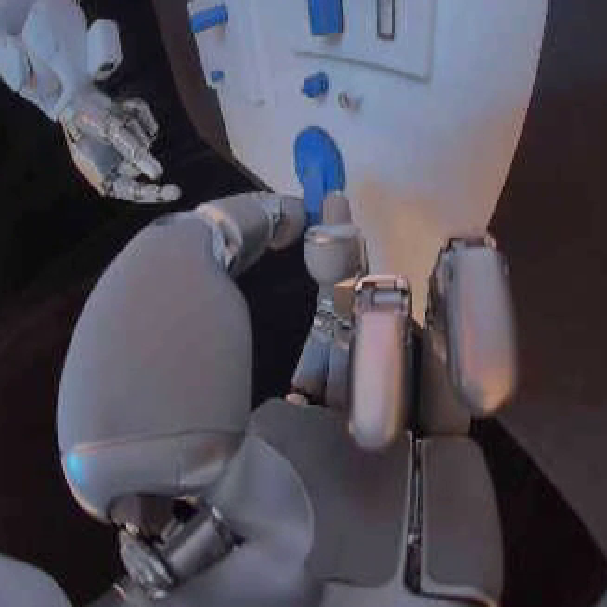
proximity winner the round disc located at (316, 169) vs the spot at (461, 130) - the spot at (461, 130)
